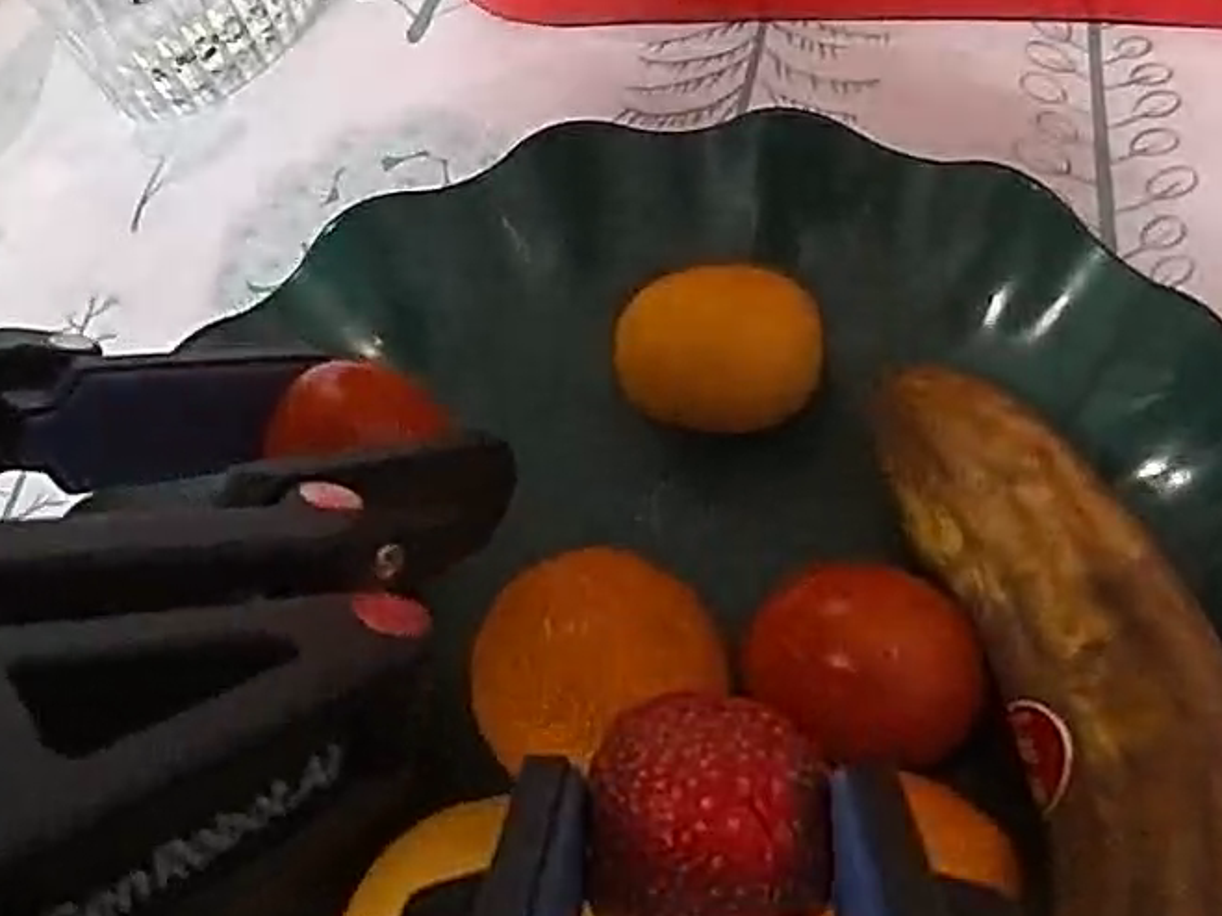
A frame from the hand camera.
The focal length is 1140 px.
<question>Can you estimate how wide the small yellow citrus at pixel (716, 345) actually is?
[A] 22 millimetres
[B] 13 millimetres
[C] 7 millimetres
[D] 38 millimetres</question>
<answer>[D] 38 millimetres</answer>
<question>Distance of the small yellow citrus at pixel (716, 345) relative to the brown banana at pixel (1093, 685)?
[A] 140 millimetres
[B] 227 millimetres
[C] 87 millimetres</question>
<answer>[C] 87 millimetres</answer>
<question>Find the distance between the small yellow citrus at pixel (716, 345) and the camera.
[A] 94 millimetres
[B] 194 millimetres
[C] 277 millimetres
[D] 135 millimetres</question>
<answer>[B] 194 millimetres</answer>
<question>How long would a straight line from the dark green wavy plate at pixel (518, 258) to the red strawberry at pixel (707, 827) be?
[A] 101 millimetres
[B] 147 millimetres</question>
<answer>[B] 147 millimetres</answer>
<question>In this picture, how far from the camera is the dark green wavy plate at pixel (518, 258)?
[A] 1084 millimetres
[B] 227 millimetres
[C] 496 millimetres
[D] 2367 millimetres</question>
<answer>[B] 227 millimetres</answer>
